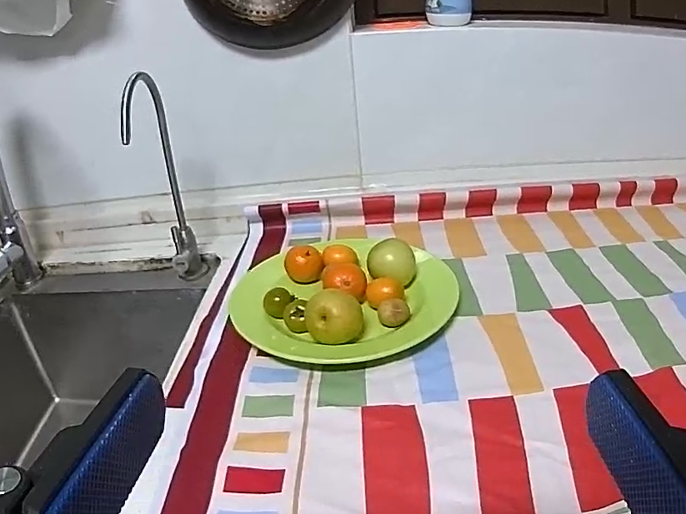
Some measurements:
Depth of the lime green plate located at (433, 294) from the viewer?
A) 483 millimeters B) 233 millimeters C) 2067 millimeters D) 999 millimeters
A)

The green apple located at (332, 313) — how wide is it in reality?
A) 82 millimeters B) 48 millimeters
B)

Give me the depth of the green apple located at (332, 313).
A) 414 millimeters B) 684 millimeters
A)

